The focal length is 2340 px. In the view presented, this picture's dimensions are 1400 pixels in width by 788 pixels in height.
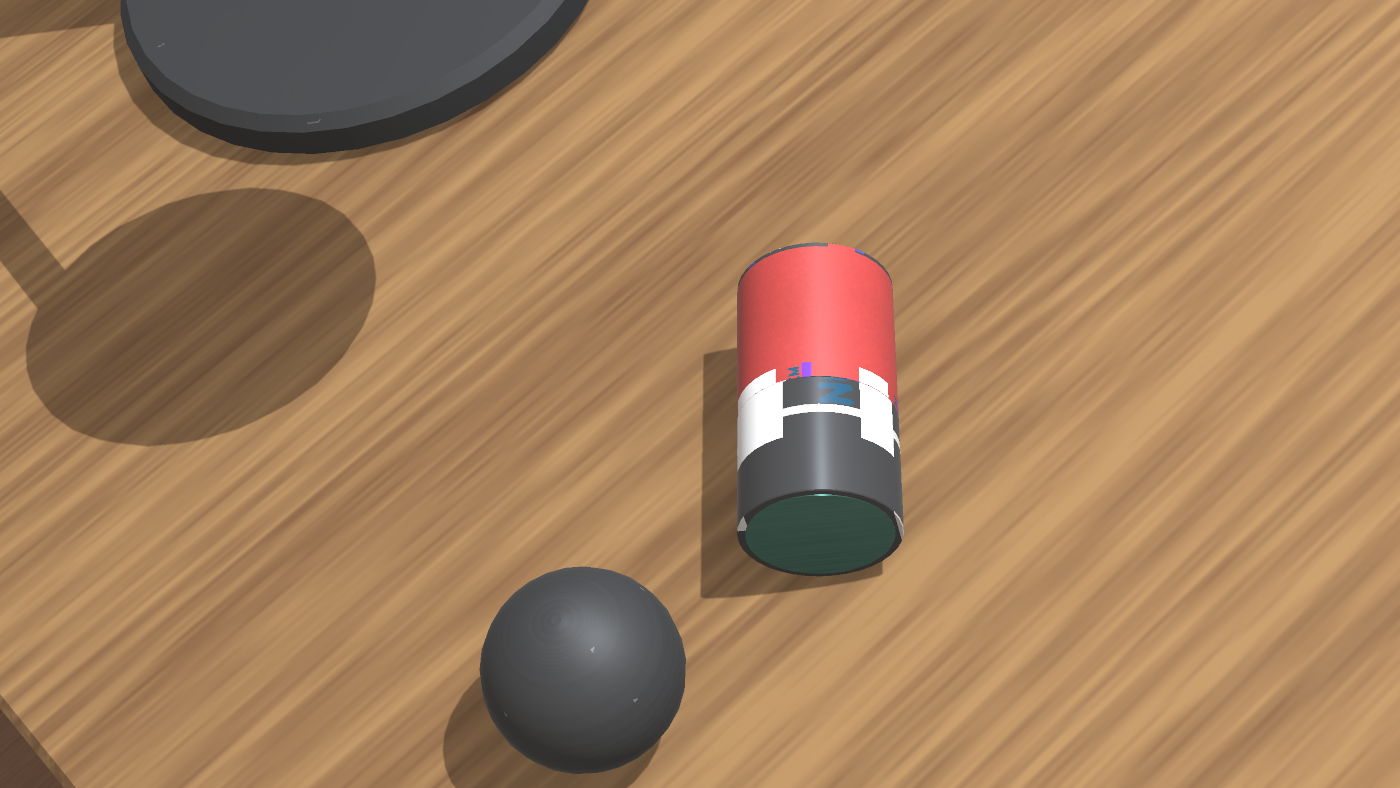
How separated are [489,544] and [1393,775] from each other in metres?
0.189

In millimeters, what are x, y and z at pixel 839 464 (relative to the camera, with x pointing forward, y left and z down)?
(452, -27, 14)

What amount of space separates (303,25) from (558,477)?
5.91 inches

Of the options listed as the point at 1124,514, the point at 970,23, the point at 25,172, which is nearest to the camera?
the point at 1124,514

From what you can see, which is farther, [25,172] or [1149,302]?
[25,172]

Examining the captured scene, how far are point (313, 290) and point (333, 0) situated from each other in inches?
3.21

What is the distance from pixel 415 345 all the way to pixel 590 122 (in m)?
0.072

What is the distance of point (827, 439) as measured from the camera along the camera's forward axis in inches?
17.91

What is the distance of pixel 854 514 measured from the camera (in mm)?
455

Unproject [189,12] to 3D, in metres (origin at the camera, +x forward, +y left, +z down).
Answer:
(0.592, 0.129, -0.097)

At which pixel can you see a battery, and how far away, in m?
(817, 412), 0.458 m

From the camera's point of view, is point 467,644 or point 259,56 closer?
point 467,644

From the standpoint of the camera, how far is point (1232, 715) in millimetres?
439

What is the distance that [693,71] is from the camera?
0.563 m

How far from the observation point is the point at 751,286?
48.5 cm

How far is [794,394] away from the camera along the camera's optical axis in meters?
0.462

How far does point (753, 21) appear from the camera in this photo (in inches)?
22.35

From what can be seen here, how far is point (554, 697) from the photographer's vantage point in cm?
43.3
